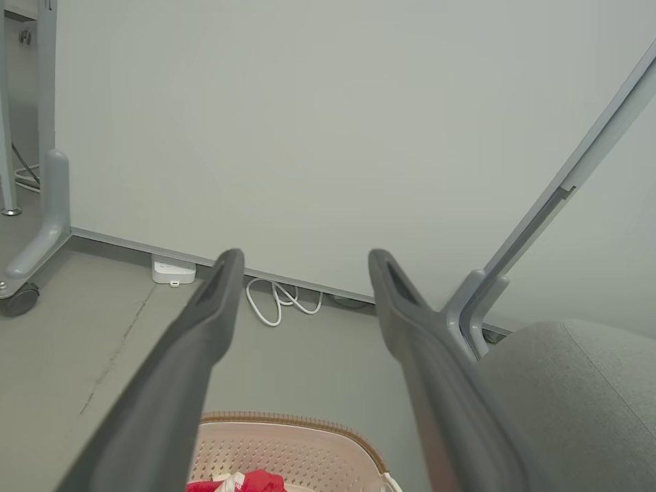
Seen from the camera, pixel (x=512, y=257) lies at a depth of 837 mm.
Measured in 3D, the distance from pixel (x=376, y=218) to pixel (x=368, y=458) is 448 mm.
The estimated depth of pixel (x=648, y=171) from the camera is 721 mm.
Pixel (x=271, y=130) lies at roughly 603 mm from the camera.
